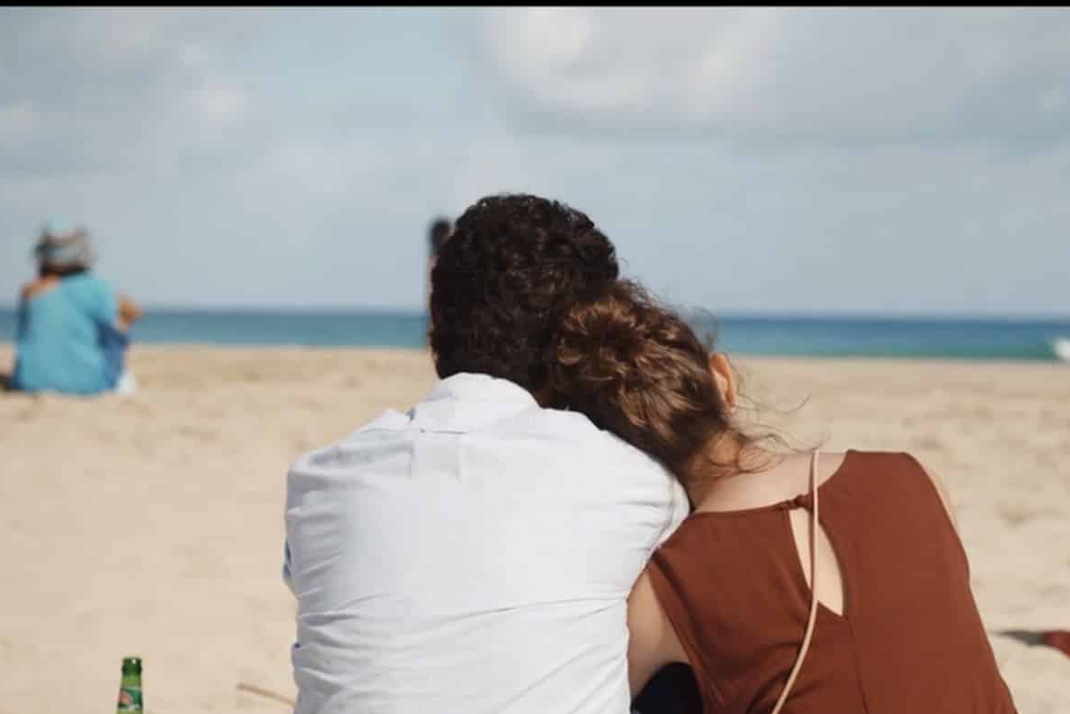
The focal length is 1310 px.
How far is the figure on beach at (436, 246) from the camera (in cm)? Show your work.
Endpoints: (451, 220), (429, 272)
Real size ≈ 33.4 cm
Size in the image = √((451 − 429)² + (272 − 220)²) = 56 px
Depth = focal length × real size ÷ size in the image = 1310 × 33.4 ÷ 56 = 781.3 cm
